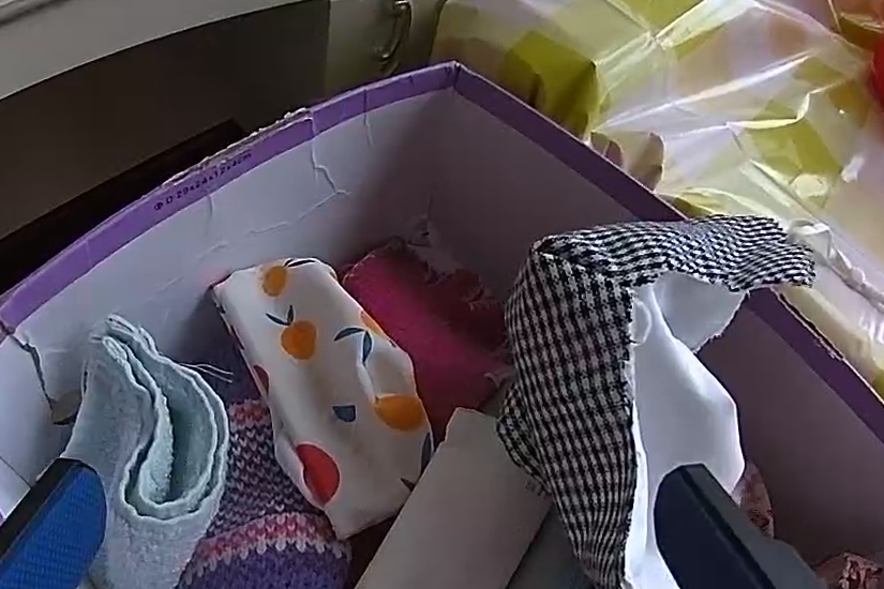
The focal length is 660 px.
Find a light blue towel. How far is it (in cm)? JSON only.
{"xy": [161, 476], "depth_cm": 18.8}
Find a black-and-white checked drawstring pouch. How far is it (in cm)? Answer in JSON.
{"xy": [579, 378], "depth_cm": 16.1}
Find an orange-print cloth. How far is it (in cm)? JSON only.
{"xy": [335, 378], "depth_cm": 22.1}
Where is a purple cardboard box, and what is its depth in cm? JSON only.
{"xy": [284, 152], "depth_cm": 24.4}
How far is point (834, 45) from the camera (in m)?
0.365
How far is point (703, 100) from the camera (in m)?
0.281
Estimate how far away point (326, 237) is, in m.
0.289
